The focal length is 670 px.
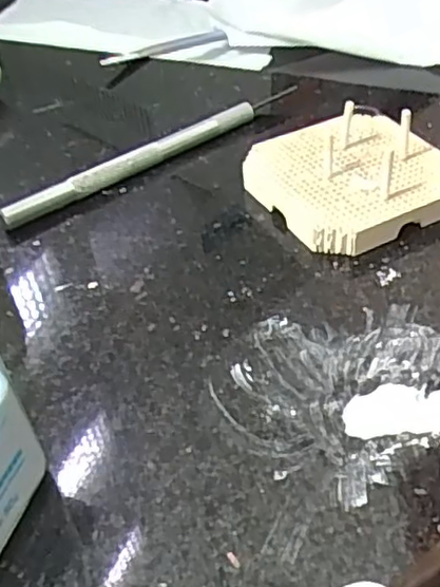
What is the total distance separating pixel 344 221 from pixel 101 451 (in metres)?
0.107

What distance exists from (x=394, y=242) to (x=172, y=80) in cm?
15.6

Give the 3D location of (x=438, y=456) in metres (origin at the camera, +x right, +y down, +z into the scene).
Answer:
(0.055, 0.041, 0.163)

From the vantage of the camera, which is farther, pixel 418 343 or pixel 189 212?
pixel 189 212

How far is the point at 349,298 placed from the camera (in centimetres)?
20.8

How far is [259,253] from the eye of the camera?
22.6 cm

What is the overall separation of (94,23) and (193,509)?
35.0 centimetres

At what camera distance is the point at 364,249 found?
0.730 ft

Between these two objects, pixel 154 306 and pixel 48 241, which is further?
pixel 48 241

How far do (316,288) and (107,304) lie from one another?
66mm

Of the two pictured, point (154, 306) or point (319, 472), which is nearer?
point (319, 472)

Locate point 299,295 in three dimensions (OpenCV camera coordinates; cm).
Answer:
(2.5, 0.1, 21.0)

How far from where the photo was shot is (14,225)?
242 millimetres

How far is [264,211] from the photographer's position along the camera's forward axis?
0.244 m

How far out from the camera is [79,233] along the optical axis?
0.240 metres

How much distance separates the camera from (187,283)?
0.218m

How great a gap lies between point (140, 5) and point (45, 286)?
292 mm

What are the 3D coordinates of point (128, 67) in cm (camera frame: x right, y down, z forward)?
(-4.5, -11.1, 33.8)

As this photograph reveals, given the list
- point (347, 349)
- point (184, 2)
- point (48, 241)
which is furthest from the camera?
point (184, 2)

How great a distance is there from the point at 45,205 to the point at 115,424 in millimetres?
103

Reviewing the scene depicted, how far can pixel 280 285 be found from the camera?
0.700 feet

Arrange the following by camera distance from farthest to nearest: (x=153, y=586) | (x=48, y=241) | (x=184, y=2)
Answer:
(x=184, y=2) → (x=48, y=241) → (x=153, y=586)

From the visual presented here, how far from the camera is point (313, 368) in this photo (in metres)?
0.186
